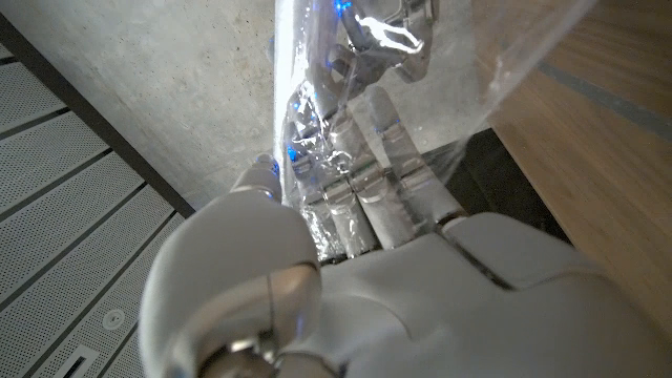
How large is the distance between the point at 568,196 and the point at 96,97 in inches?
64.40

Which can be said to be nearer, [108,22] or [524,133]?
[524,133]

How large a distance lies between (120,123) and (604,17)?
5.084 ft

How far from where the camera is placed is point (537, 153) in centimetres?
46.5

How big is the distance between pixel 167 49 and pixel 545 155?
46.29 inches

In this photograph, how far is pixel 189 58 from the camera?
873 mm

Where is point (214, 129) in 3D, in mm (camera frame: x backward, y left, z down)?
(-1041, 518, -269)

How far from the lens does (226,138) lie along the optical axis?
105.9 centimetres

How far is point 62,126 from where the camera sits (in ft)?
3.31

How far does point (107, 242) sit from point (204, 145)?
56.0 cm

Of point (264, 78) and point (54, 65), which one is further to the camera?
point (54, 65)

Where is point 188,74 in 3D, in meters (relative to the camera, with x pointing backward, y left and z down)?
(-0.908, 0.554, -0.433)

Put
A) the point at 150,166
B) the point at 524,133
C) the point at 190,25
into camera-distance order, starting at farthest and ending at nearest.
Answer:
the point at 150,166
the point at 190,25
the point at 524,133

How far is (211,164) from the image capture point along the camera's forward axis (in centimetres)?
116.3

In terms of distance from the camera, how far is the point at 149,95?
39.04 inches

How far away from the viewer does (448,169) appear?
72.0 centimetres

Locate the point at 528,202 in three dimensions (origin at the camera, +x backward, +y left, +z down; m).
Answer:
(-0.522, -0.442, 0.014)

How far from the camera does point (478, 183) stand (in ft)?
2.06

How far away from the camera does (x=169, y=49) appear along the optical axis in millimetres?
866

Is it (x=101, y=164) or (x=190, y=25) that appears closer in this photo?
(x=190, y=25)

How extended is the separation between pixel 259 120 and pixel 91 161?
2.637 ft

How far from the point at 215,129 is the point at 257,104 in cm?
25.0

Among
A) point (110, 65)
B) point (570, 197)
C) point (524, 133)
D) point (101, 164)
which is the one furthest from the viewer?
point (101, 164)
